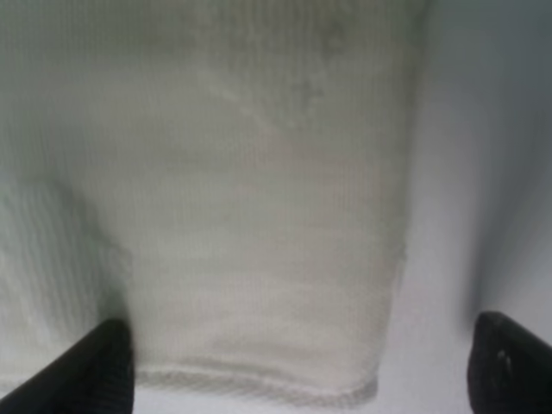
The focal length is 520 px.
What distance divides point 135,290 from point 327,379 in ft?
0.154

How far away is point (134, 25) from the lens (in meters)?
0.093

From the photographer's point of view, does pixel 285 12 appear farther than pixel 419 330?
No

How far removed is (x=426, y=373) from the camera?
4.66 inches

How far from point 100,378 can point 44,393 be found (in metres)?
0.015

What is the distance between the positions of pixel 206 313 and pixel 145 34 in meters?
0.057

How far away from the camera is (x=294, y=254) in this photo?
0.108 meters

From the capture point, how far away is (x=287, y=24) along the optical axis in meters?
0.092

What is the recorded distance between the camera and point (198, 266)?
108 mm

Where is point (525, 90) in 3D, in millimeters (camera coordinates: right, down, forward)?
(45, -21, 96)

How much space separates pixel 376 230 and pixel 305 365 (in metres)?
0.036

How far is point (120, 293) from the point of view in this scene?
0.111 meters

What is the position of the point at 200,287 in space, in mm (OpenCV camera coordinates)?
(-16, 18, 110)

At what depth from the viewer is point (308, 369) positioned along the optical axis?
0.387 feet

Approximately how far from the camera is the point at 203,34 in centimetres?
9.2

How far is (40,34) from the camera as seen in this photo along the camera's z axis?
0.093 metres

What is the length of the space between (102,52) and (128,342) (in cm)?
5.7

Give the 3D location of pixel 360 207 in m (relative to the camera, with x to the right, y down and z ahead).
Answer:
(0.017, 0.001, 0.104)

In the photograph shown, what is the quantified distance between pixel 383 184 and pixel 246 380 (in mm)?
54
